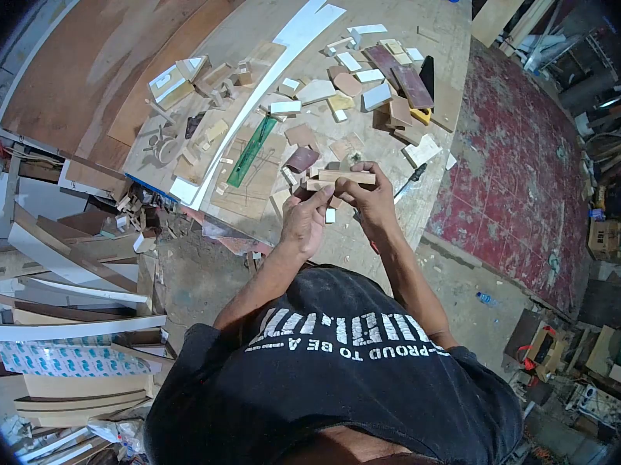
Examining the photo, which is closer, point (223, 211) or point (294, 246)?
point (294, 246)

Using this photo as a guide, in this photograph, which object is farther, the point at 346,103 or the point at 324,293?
the point at 346,103

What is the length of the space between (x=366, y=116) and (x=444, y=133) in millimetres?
311

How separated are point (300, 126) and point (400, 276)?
0.582 meters

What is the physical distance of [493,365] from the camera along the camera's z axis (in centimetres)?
146.0

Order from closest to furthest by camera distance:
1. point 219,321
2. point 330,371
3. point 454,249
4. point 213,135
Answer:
point 330,371 → point 219,321 → point 213,135 → point 454,249

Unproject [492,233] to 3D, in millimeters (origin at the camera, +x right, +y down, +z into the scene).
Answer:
(1309, -6, 1354)

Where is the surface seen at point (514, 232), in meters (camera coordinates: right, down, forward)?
(1.591, -0.019, 1.356)

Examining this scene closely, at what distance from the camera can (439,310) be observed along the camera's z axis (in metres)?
0.369

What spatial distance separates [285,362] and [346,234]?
1.833 ft

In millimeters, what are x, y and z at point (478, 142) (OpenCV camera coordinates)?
(1218, -676, 1338)

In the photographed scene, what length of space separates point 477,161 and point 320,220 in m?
1.569

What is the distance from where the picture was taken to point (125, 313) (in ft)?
4.383

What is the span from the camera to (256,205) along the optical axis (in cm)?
71.9

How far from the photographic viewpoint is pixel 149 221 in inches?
55.27

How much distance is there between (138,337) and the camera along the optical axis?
48.86 inches

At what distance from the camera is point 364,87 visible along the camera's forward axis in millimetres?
764

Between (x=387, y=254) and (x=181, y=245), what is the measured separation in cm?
146.2

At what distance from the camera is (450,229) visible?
1343 millimetres

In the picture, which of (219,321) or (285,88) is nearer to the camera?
(219,321)

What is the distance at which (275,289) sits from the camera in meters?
0.382

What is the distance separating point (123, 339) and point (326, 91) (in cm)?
163.4

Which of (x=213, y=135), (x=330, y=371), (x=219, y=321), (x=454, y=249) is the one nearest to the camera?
(x=330, y=371)
